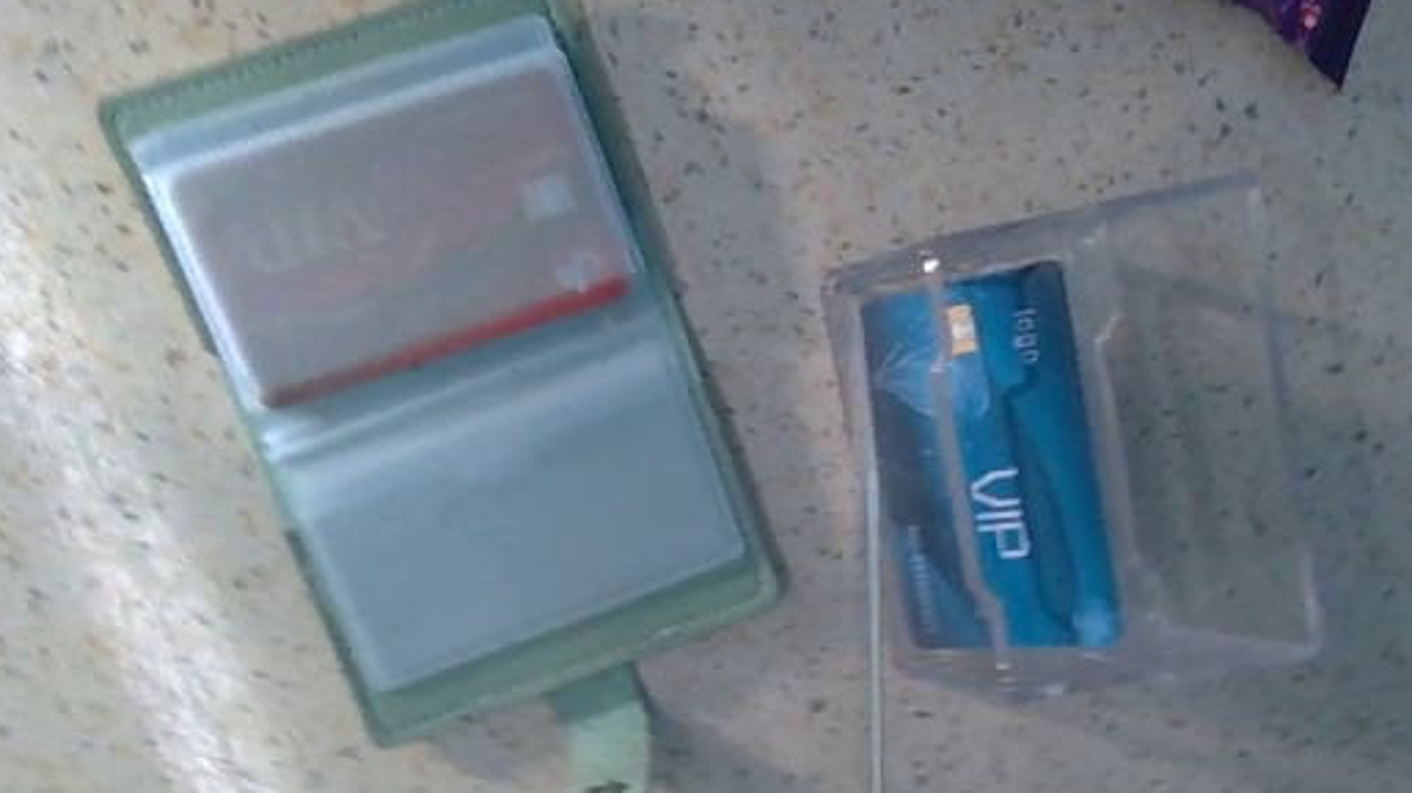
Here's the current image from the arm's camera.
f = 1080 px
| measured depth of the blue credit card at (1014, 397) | 9.5 inches |
